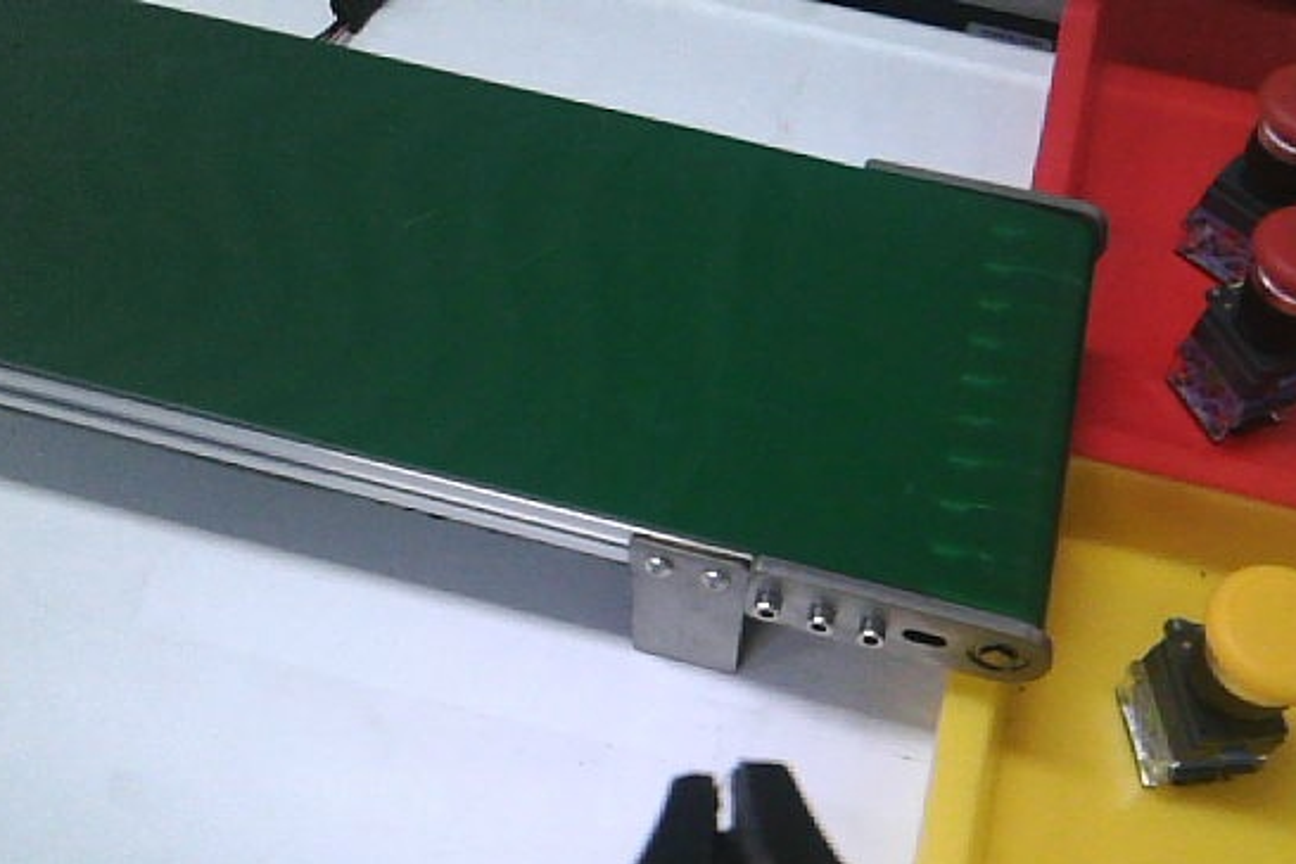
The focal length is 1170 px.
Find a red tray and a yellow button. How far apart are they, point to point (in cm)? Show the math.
Red tray: pixel (1150, 108), depth ≈ 49.4 cm
Yellow button: pixel (1282, 639), depth ≈ 28.7 cm
Gap across the image ≈ 21.0 cm
Depth gap = 49.4 − 28.7 = 20.7 cm
Total distance = √(gap across the image² + depth gap²) = √(21.0² + 20.7²) = 29.5 cm
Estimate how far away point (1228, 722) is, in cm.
31.2
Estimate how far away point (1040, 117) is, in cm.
49.1
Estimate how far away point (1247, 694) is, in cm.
28.8
